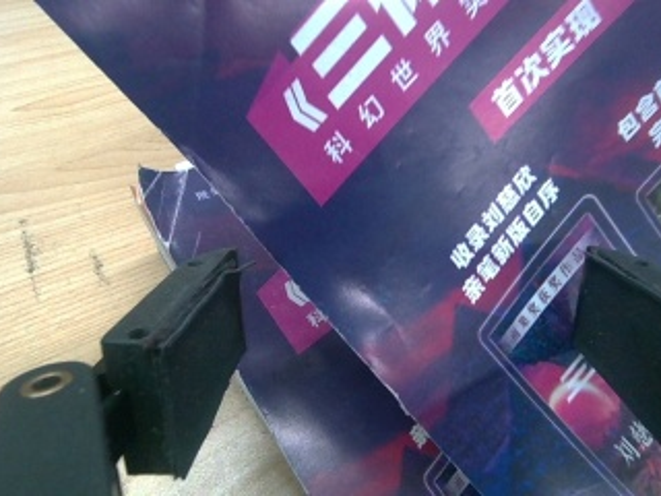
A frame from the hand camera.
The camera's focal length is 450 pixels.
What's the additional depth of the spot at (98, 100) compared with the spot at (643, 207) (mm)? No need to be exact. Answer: The spot at (98, 100) is 130 millimetres farther back.
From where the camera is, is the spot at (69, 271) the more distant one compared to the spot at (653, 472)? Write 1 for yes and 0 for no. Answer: 1
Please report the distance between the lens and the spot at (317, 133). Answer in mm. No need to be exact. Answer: It's 97 millimetres away.
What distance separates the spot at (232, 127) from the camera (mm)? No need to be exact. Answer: Somewhere near 95 millimetres.
